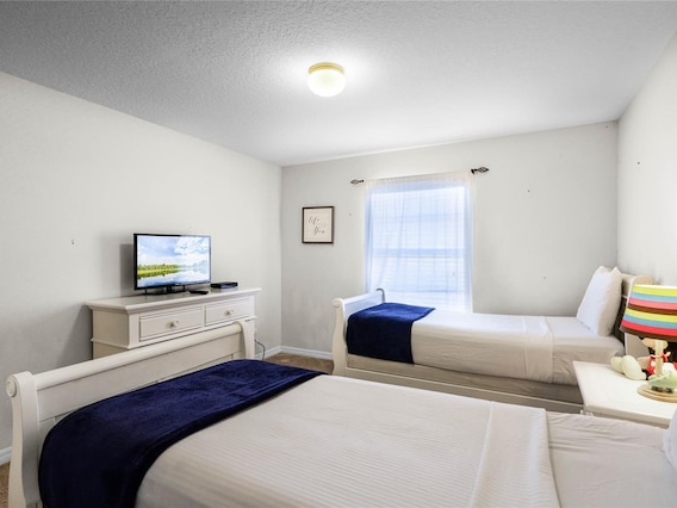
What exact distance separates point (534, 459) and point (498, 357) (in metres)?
1.56

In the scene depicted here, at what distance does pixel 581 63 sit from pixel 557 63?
0.15 m

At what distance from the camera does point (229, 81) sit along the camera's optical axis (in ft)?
7.99

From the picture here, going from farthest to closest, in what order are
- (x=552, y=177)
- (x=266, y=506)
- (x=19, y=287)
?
(x=552, y=177)
(x=19, y=287)
(x=266, y=506)

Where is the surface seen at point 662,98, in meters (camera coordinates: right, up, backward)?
(1.90, 0.91, -2.15)

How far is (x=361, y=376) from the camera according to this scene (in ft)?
9.88

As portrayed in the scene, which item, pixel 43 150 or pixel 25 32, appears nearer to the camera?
pixel 25 32

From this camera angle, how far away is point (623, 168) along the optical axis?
2.98 meters

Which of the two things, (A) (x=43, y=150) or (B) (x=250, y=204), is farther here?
(B) (x=250, y=204)

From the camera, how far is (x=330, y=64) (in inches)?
85.8

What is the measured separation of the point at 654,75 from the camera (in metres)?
2.25

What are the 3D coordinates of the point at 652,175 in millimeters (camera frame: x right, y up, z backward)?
(2010, 499, -2346)

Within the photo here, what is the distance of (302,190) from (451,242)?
6.39 feet

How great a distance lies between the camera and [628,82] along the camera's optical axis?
2461 millimetres

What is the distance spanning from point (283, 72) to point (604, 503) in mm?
2463

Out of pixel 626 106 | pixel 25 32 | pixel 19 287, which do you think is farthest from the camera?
pixel 626 106

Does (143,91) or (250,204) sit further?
(250,204)

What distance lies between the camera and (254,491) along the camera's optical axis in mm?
969

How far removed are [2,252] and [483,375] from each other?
3.26 m

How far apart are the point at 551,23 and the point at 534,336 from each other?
1.87m

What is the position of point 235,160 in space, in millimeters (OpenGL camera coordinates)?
(-1151, 1044, -4094)

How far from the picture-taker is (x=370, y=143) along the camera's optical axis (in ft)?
12.5

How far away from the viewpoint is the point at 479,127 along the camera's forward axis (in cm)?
330
